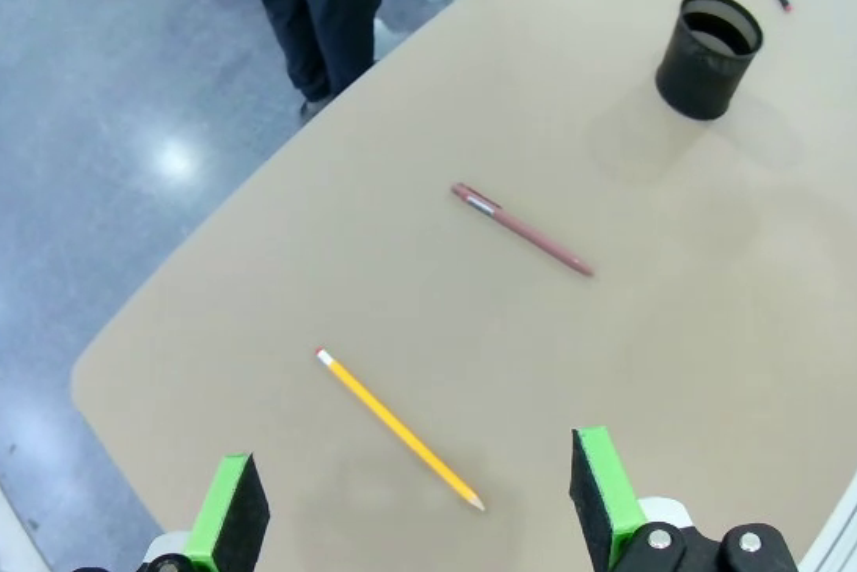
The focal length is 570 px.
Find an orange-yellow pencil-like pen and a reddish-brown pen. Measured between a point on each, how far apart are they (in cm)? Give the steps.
Orange-yellow pencil-like pen: pixel (401, 429), depth ≈ 43.1 cm
Reddish-brown pen: pixel (521, 230), depth ≈ 47.3 cm
Difference across the image ≈ 18.8 cm
Depth difference = 47.3 - 43.1 = 4.2 cm
Total distance = √(difference across the image² + depth difference²) = √(18.8² + 4.2²) = 19.3 cm
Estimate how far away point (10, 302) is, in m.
1.590
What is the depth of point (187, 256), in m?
0.502
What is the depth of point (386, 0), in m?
1.768
